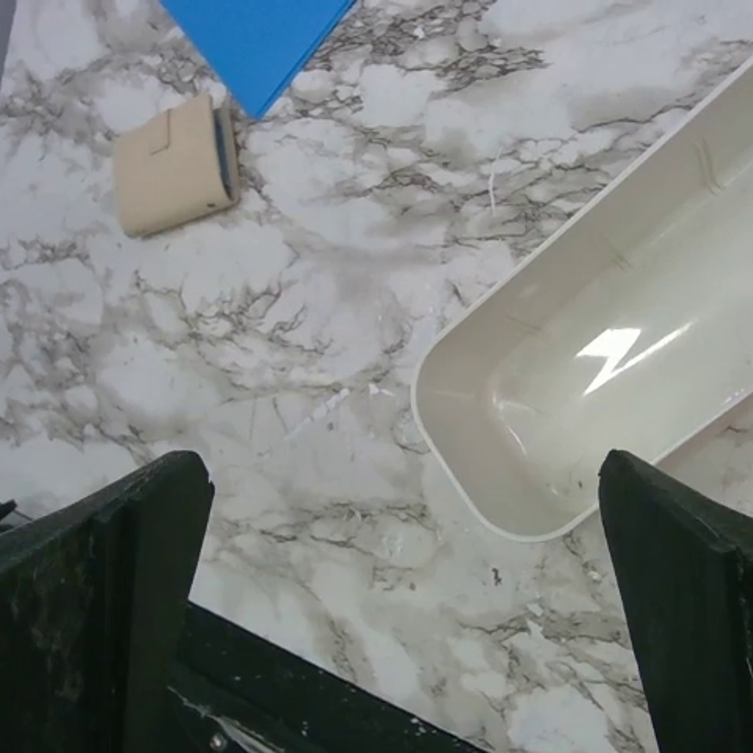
1. After a 80 centimeters push forward along its pointing axis, is the end effector still shy of the blue card near [256, 38]?
no
2. Along the gripper's forward direction, how far do the fingertips have left to the tan card holder near [173, 160]? Roughly is fine.
35 centimeters
3. is the gripper right of the blue card near [256, 38]
yes
